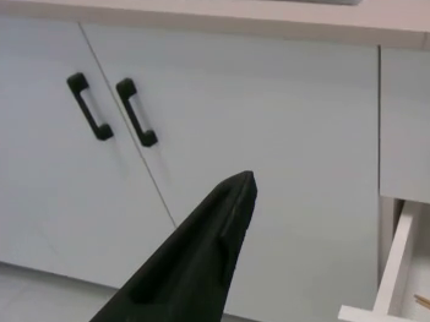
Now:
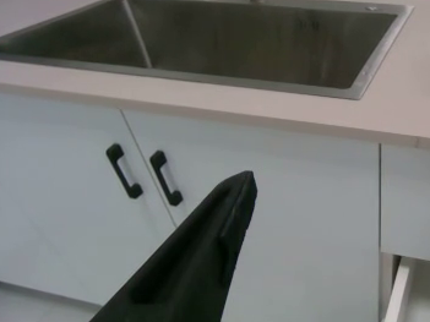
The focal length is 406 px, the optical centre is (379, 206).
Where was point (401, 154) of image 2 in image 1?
[404, 59]
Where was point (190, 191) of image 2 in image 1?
[165, 130]
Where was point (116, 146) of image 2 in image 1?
[79, 75]
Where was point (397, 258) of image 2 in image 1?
[399, 204]
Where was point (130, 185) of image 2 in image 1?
[98, 125]
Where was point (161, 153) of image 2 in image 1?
[129, 81]
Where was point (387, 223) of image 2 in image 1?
[388, 156]
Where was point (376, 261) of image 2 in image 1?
[376, 207]
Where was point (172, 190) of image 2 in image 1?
[144, 129]
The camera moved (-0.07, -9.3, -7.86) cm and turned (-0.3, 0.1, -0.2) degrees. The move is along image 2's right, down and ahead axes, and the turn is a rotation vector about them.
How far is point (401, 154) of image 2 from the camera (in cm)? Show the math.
Match in image 1: (404, 59)
Lens distortion: small
Corrected for the turn = (404, 59) rotated by (0.3, -0.1, 0.2) degrees = (404, 57)
Disparity in y = 57 - 154 = -97 px
Pixels from centre = 57 - 206 = -149 px
Depth = (focal length * move down - pixels from centre * move ahead) / disparity = (406 * (-9.3) - (-149) * (-7.86)) / (-97) = (-3775.8 - 1171.14) / (-97) = -4946.94 / (-97) = 51.0 cm
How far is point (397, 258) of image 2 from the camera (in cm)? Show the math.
Match in image 1: (399, 204)
Lens distortion: small
Corrected for the turn = (399, 204) rotated by (0.3, -0.1, 0.2) degrees = (398, 202)
Disparity in y = 202 - 258 = -56 px
Pixels from centre = 202 - 206 = -4 px
Depth = (focal length * move down - pixels from centre * move ahead) / disparity = (406 * (-9.3) - (-4) * (-7.86)) / (-56) = (-3775.8 - 31.44) / (-56) = -3807.24 / (-56) = 68.0 cm
